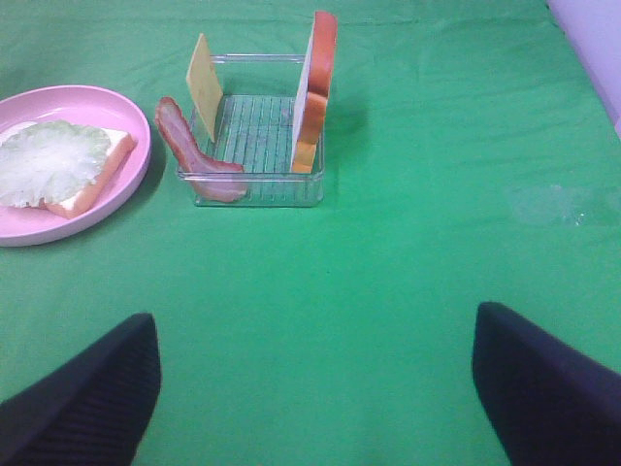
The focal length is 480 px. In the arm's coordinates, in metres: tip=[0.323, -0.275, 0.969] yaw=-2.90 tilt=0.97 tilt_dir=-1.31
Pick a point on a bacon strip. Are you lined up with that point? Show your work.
Bacon strip: at (173, 126)
Spot straight below the gripper: below the image
Gap right in the image: about -0.118 m
Gap up in the image: about 0.264 m
Image right, in the arm's axes = (cos(yaw), sin(yaw)) = (cos(-2.90), sin(-2.90)) = (-0.971, -0.239)
Image up, in the arm's axes = (-sin(yaw), cos(yaw)) = (0.239, -0.971)
Move = gap right * image right + gap up * image up = -0.118 * (-0.971, -0.239) + 0.264 * (0.239, -0.971) = (0.178, -0.228) m
New position = tip + move = (0.323, -0.275) + (0.178, -0.228) = (0.501, -0.503) m
Distance to move = sqrt(0.178^2 + (-0.228)^2) = 0.289 m
Lined up (within 0.02 m)? 0.289 >= 0.02, so no
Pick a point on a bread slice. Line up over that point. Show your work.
Bread slice: at (74, 206)
Spot straight below the gripper: below the image
Gap right in the image: about -0.210 m
Gap up in the image: about 0.214 m
Image right, in the arm's axes = (cos(yaw), sin(yaw)) = (cos(-2.90), sin(-2.90)) = (-0.971, -0.239)
Image up, in the arm's axes = (-sin(yaw), cos(yaw)) = (0.239, -0.971)
Move = gap right * image right + gap up * image up = -0.210 * (-0.971, -0.239) + 0.214 * (0.239, -0.971) = (0.255, -0.158) m
New position = tip + move = (0.323, -0.275) + (0.255, -0.158) = (0.578, -0.433) m
Distance to move = sqrt(0.255^2 + (-0.158)^2) = 0.300 m
Lined up before the move (within 0.02 m)? 0.300 >= 0.02, so no
